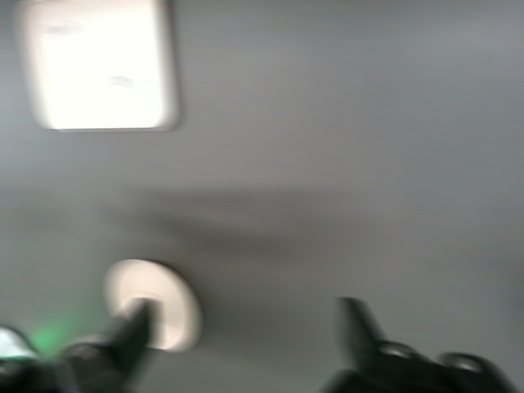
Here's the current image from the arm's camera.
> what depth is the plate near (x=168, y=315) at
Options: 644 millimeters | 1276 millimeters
644 millimeters
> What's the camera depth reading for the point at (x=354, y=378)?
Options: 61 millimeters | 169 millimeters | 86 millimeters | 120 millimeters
86 millimeters
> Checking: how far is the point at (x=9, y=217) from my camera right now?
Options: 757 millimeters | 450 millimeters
757 millimeters
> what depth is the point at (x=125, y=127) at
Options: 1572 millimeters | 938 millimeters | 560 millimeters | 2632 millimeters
560 millimeters
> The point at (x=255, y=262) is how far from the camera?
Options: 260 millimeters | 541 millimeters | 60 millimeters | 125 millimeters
541 millimeters
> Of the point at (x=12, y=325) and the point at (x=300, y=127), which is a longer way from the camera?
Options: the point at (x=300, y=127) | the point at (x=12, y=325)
the point at (x=12, y=325)
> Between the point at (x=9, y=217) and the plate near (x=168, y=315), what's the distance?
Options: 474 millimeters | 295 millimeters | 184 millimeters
474 millimeters
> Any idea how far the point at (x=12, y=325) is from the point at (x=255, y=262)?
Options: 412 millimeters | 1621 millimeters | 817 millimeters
817 millimeters
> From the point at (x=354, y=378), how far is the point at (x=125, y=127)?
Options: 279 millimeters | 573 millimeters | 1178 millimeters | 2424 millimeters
573 millimeters
